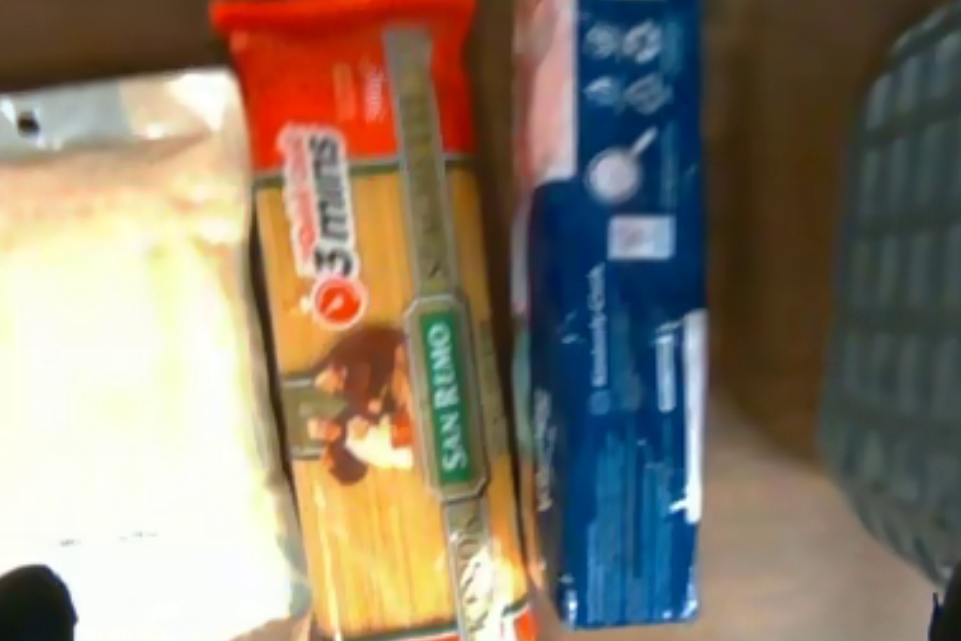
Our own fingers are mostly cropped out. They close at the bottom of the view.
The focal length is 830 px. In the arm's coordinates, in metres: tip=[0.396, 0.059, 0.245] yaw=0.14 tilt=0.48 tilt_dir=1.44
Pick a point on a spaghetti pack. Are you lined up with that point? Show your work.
Spaghetti pack: at (402, 370)
Where the gripper would land: (446, 407)
Offset right in the image ≈ -0.017 m
Offset up in the image ≈ 0.015 m
Image right, in the arm's axes = (cos(yaw), sin(yaw)) = (cos(0.14), sin(0.14)) = (0.990, 0.140)
Image up, in the arm's axes = (-sin(yaw), cos(yaw)) = (-0.140, 0.990)
Move = offset right × image right + offset up × image up = -0.017 × (0.990, 0.140) + 0.015 × (-0.140, 0.990) = (-0.019, 0.012) m
New position = tip + move = (0.396, 0.059) + (-0.019, 0.012) = (0.377, 0.071) m
Length of the move = √((-0.019)² + 0.012²) = 0.022 m
Lined up (within 0.02 m)? 0.022 ≥ 0.02, so no
